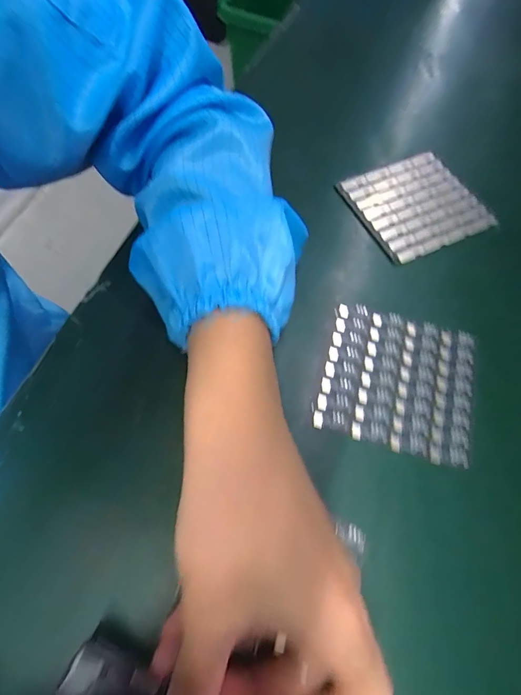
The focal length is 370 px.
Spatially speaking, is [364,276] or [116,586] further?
[364,276]

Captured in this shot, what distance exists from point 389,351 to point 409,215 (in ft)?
0.422

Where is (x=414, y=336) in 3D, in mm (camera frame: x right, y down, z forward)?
(110, -8, 267)

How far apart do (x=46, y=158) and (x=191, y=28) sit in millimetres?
120

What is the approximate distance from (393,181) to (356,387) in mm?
194

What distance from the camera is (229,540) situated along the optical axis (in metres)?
0.148

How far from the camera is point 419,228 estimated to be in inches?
12.02

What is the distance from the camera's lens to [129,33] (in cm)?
21.9

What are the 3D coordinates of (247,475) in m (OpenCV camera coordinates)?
(-0.005, 0.052, 0.153)

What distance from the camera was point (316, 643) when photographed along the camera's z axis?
142 millimetres

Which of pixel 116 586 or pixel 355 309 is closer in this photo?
pixel 116 586

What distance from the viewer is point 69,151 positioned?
22.9 cm

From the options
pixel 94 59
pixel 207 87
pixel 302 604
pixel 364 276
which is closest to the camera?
pixel 302 604

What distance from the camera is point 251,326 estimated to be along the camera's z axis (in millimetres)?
178

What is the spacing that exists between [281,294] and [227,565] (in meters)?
0.132

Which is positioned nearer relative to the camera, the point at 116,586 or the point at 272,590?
the point at 272,590

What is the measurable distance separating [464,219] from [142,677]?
363 millimetres

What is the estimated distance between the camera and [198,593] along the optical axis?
0.144 meters

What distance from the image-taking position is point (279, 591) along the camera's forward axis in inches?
5.62

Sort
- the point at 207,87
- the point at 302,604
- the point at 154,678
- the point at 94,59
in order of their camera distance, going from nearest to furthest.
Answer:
the point at 302,604, the point at 154,678, the point at 94,59, the point at 207,87

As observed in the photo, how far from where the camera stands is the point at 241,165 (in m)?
0.220

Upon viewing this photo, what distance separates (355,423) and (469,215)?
0.204 metres

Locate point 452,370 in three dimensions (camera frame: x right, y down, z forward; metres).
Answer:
(0.132, 0.016, 0.257)
